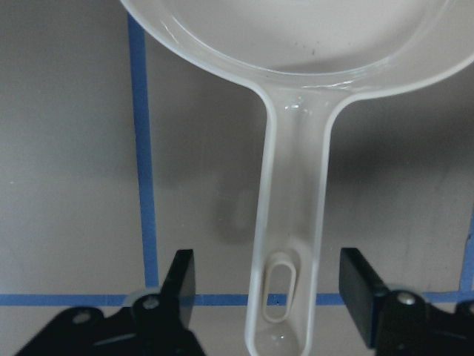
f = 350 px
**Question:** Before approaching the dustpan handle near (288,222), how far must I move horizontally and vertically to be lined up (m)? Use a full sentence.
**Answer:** Lining the jaws up with the dustpan handle near (288,222) requires a translation of 0.011 metres to the right and 0.013 metres up.

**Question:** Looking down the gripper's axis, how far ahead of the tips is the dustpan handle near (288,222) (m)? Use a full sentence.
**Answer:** Depth-wise, along the approach, the dustpan handle near (288,222) lies in front of the fingers by 0.017 metres.

